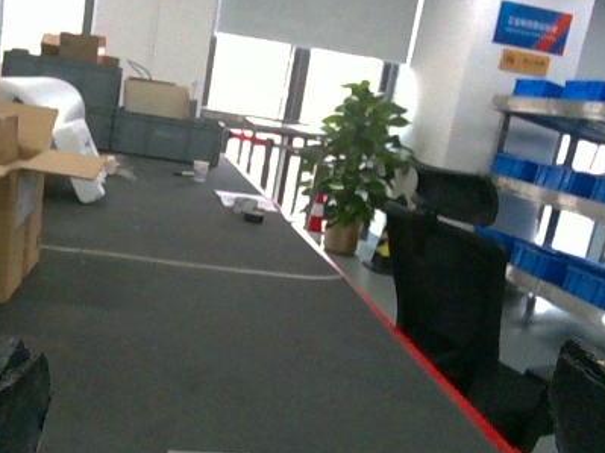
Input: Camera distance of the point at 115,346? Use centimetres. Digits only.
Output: 96.2
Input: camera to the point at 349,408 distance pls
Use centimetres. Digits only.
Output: 92.6
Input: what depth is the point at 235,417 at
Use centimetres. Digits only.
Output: 83.7
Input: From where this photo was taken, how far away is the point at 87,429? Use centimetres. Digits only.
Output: 73.5
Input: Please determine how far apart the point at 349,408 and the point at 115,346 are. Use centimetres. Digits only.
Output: 38.1
